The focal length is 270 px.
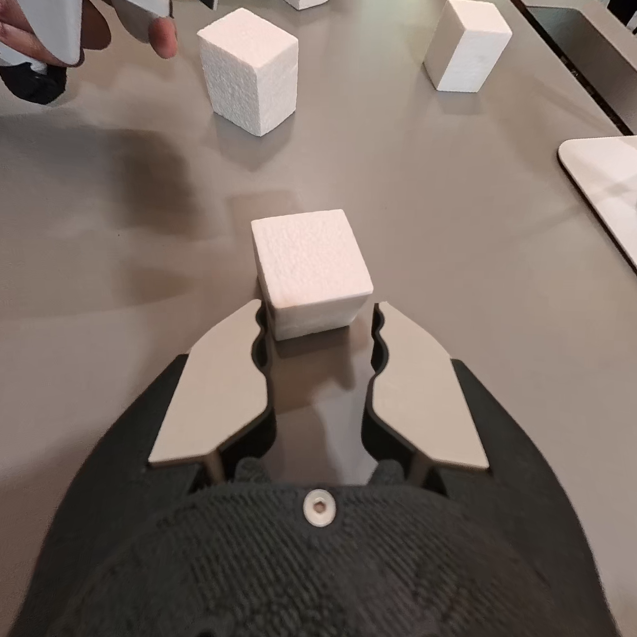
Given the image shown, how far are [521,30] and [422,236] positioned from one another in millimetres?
384

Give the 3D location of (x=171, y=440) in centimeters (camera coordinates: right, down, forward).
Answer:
(-3.5, 2.9, 6.6)

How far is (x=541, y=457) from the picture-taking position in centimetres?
6.3

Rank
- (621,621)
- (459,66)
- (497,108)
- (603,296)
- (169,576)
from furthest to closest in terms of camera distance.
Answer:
(497,108) > (459,66) > (603,296) > (621,621) > (169,576)

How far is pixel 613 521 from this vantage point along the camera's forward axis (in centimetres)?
15.2

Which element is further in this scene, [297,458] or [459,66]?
[459,66]

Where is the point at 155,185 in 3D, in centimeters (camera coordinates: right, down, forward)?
(-11.4, -9.3, 19.2)

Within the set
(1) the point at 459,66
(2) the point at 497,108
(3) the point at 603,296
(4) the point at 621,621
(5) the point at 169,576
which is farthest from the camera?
(2) the point at 497,108

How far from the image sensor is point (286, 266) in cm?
12.6

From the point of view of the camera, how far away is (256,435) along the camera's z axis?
7.0cm

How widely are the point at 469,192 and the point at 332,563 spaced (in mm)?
270

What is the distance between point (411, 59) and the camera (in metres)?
0.29

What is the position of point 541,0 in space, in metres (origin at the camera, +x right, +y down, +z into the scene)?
(0.320, -0.456, 0.391)

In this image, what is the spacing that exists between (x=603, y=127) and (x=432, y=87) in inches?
7.71

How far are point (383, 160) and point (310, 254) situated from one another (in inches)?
6.18

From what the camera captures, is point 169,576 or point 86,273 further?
point 86,273

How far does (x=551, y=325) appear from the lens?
195 millimetres

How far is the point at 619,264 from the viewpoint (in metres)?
0.23

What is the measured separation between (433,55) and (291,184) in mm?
221

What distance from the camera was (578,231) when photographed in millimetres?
233

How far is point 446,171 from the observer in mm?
237

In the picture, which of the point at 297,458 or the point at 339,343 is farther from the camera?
the point at 339,343

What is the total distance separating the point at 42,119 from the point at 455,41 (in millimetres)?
342
